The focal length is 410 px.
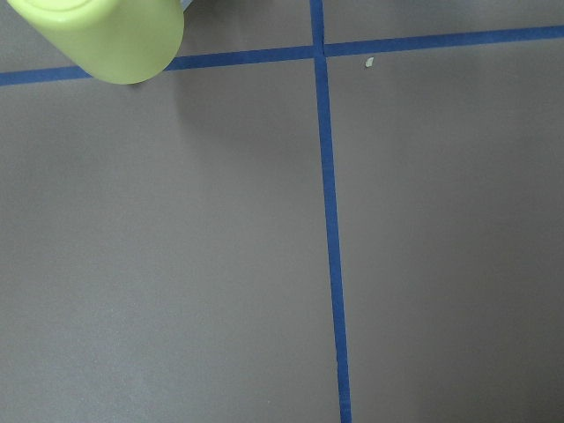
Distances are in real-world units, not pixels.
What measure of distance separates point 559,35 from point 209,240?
13.02 inches

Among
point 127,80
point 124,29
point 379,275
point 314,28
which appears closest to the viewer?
point 124,29

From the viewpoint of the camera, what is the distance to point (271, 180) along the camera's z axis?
0.340m

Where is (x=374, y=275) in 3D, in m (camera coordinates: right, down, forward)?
(0.079, 0.053, 0.352)

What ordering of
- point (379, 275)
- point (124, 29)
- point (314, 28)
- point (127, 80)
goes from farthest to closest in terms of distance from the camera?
1. point (379, 275)
2. point (314, 28)
3. point (127, 80)
4. point (124, 29)

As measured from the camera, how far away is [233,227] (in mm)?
345

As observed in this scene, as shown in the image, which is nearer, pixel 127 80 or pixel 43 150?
pixel 127 80

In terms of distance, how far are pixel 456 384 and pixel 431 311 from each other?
7.3 centimetres

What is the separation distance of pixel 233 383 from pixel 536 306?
274 mm

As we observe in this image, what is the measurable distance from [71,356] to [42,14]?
29.2 centimetres

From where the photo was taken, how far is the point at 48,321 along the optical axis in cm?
35.3

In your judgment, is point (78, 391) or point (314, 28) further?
point (78, 391)

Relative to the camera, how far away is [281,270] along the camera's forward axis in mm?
350

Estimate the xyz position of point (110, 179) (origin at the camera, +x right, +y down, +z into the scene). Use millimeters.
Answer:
(-142, -29, 338)

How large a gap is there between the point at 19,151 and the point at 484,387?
17.64 inches

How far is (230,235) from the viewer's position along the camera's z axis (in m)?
0.346

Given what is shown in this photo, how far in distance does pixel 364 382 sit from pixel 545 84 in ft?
0.966

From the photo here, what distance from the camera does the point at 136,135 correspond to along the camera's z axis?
334 millimetres

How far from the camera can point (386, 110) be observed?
0.334 meters

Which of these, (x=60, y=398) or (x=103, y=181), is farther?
(x=60, y=398)

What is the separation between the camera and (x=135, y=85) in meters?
0.329

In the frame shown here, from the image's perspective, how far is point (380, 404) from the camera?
1.208ft

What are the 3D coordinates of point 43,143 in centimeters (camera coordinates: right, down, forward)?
(-19.4, -5.8, 33.3)
